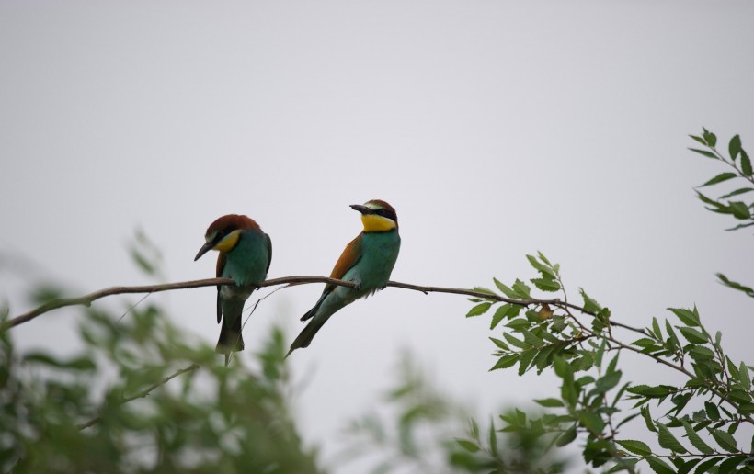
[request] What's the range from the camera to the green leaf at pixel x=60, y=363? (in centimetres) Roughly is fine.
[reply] 98
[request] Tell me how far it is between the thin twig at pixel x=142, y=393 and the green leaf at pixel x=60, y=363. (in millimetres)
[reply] 83
